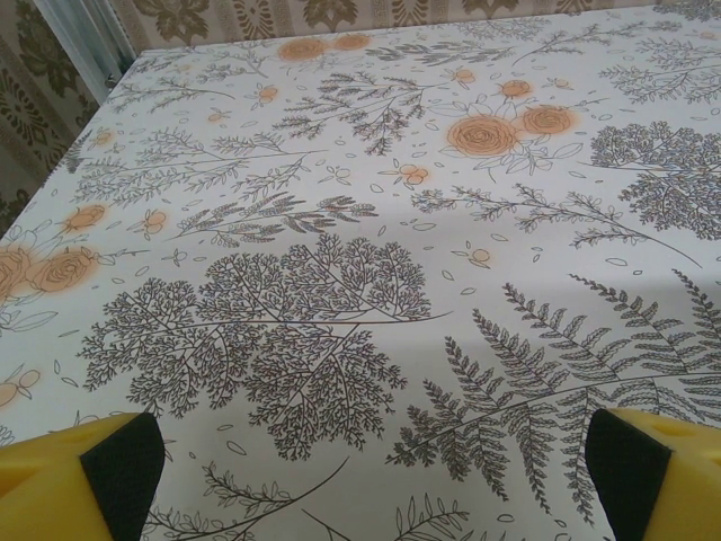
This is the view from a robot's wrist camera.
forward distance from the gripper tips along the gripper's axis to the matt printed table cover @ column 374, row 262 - 12.0 centimetres
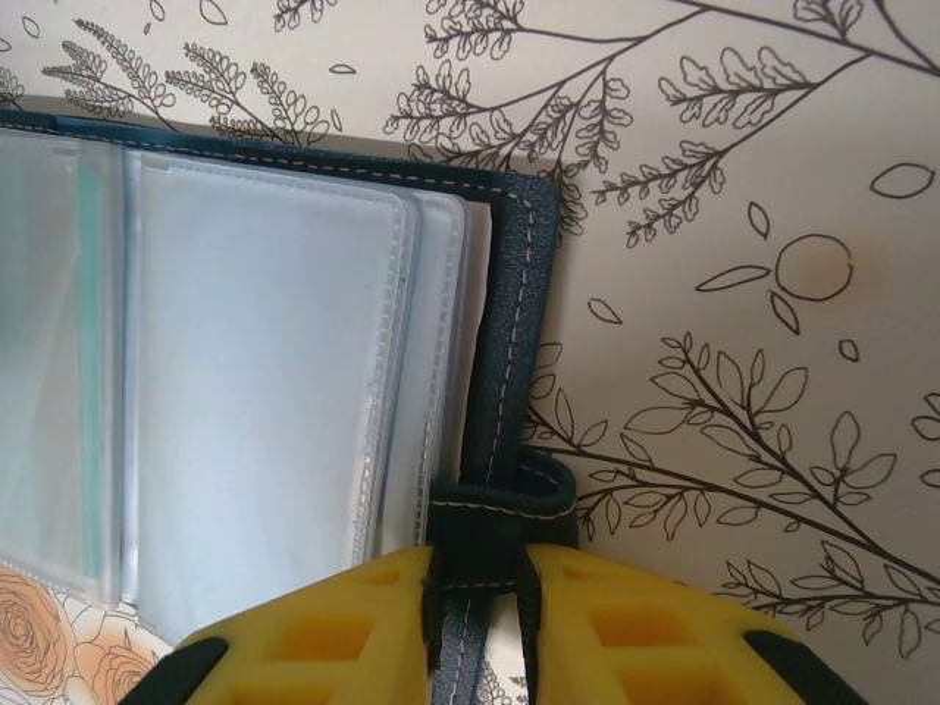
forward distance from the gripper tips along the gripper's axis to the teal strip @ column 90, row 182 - 3.7 centimetres
